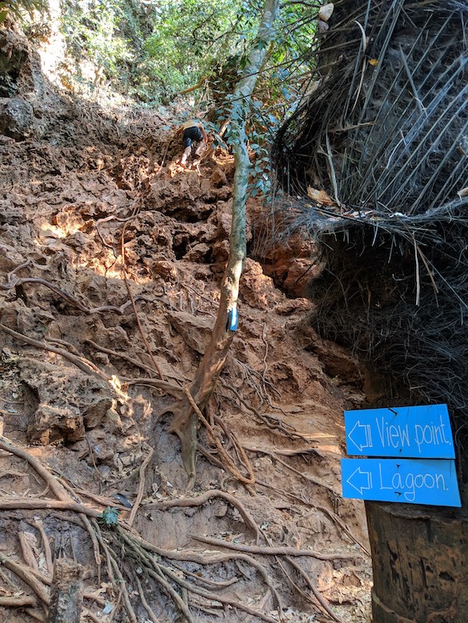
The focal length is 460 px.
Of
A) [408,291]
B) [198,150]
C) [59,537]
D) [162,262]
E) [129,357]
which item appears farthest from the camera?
[198,150]

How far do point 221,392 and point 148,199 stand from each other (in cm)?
379

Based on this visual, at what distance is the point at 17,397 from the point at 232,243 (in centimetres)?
271

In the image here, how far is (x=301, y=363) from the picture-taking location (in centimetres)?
680

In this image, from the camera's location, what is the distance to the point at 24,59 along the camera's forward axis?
816 cm

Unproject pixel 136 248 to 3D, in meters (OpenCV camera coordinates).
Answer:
(-1.54, -1.00, 7.32)

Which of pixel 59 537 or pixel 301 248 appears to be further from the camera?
pixel 301 248

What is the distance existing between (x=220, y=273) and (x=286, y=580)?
4.75m

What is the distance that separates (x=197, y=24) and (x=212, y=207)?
3.14 m

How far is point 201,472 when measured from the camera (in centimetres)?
496

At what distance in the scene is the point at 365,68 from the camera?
180 cm

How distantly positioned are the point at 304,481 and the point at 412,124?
14.1 feet

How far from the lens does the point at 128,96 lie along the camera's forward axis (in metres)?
9.87

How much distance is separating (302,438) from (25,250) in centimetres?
425

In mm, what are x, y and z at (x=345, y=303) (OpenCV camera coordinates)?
(465, -36, 1936)

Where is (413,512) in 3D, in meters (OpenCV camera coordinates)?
(0.63, 0.70, 1.61)

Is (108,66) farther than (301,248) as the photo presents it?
Yes

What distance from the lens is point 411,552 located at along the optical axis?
62.8 inches

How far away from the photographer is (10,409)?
4.34m

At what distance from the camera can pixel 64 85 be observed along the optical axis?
8906 millimetres

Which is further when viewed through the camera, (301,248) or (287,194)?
(301,248)

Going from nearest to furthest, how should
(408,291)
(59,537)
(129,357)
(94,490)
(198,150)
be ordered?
(408,291) < (59,537) < (94,490) < (129,357) < (198,150)

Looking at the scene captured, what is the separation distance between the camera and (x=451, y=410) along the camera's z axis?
5.24 ft
